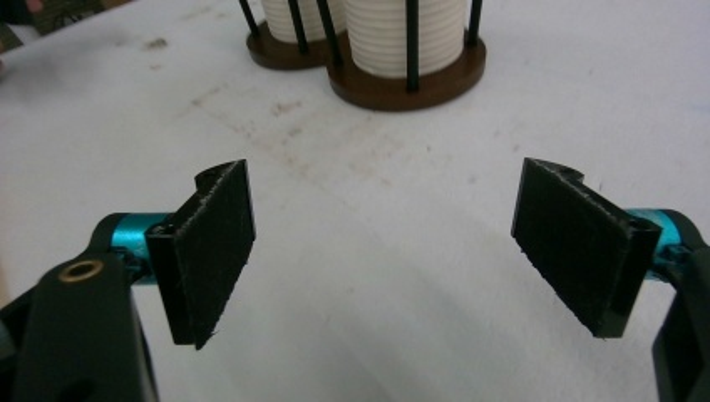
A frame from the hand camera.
From where this photo was taken, how far away is the spot at (215, 25)?
Answer: 14.5 inches
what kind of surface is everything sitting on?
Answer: it's a white surface with some brownish smudges on it.
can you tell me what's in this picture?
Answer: an open gripper with black pads is over a stained white surface, with ribbed cream-coloured containers on brown bases with dark rods at the top.
Give me the difference in range between the spot at (607, 87) and the spot at (318, 350), the first being farther.
Answer: 3.0 inches
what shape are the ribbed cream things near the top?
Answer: roughly cylindrical
Along the viewing direction, how far away is the holder at pixel (402, 86)?
Answer: 8.7 inches
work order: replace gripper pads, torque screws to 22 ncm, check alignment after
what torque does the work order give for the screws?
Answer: 22 ncm
